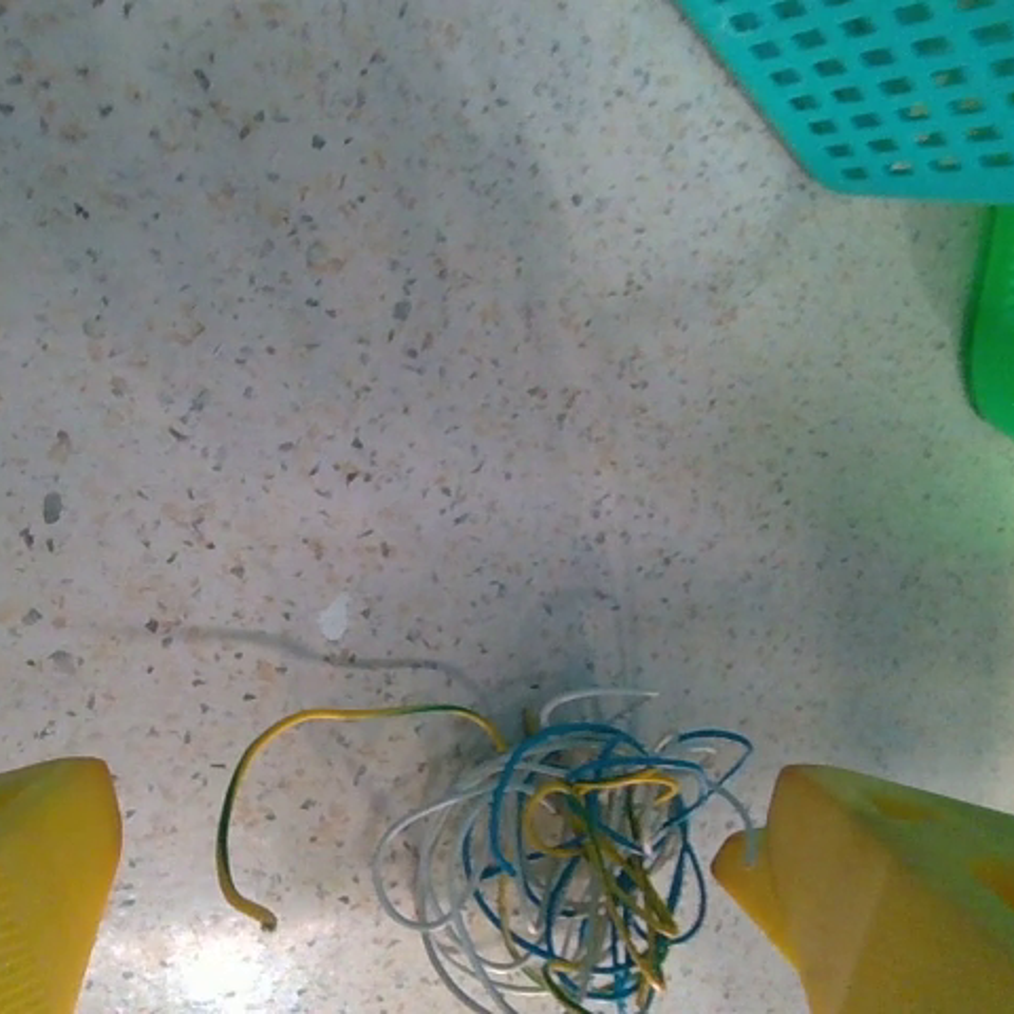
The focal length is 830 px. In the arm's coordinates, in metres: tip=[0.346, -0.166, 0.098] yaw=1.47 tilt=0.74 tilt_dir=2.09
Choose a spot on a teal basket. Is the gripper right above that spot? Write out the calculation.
Teal basket: at (943, 100)
Spot straight below the gripper: (182, 656)
Gap right in the image ~ 0.172 m
Gap up in the image ~ 0.127 m
Image right, in the arm's axes = (cos(yaw), sin(yaw)) = (cos(1.47), sin(1.47)) = (0.101, 0.995)
Image up, in the arm's axes = (-sin(yaw), cos(yaw)) = (-0.995, 0.101)
Move = gap right * image right + gap up * image up = 0.172 * (0.101, 0.995) + 0.127 * (-0.995, 0.101) = (-0.109, 0.184) m
New position = tip + move = (0.346, -0.166) + (-0.109, 0.184) = (0.237, 0.018) m
Length of the move = sqrt((-0.109)**2 + 0.184**2) = 0.214 m
Lined up (within 0.02 m)? 0.214 >= 0.02, so no
